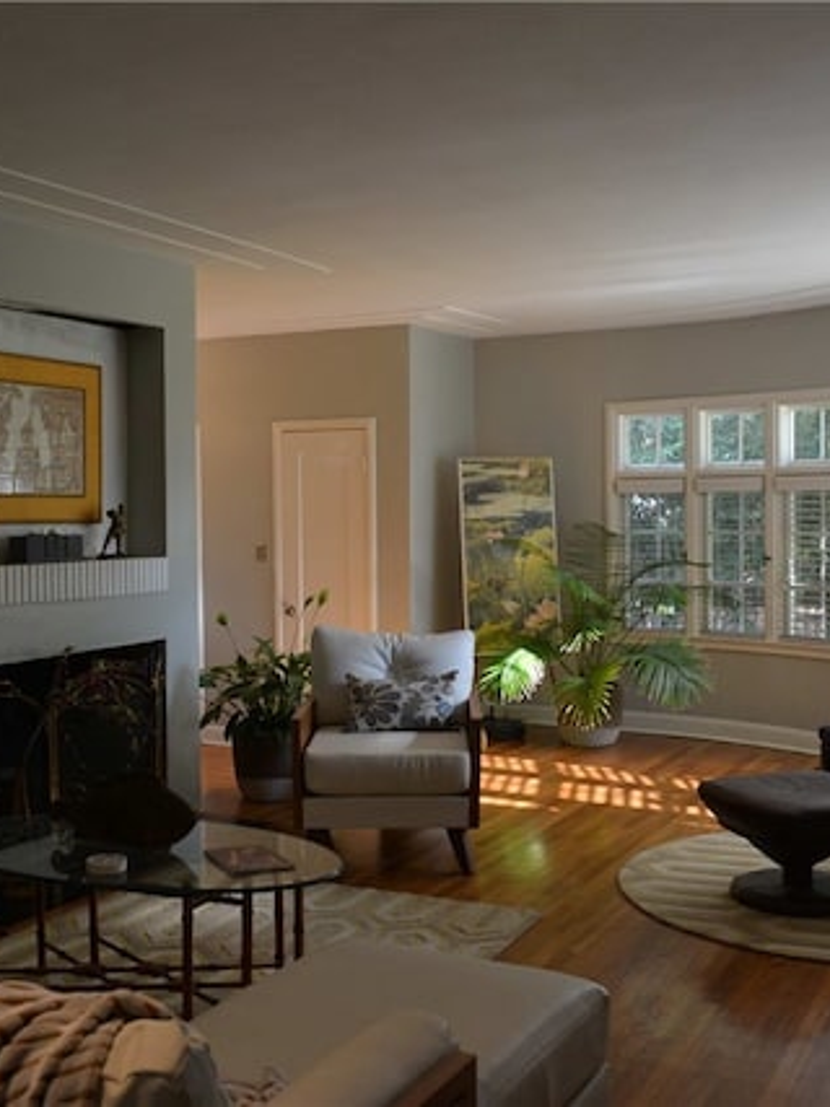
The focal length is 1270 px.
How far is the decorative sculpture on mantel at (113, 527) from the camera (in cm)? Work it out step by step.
Edges: (119, 503), (118, 557)
Real size ≈ 24.0 cm
Apparent size = √((119 - 118)² + (557 - 503)²) = 54 px
Distance = focal length × real size / apparent size = 1270 × 24.0 / 54 = 564.4 cm
